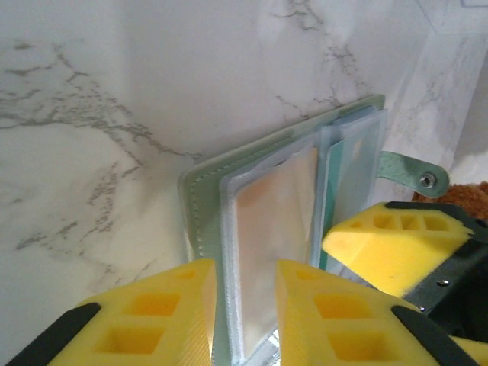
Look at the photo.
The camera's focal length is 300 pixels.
Q: how far left-right is the brown teddy bear at (x=468, y=196) relative to the hand
Measure in centimeters. A rough figure will do. Number only. Positive means left.
A: -30
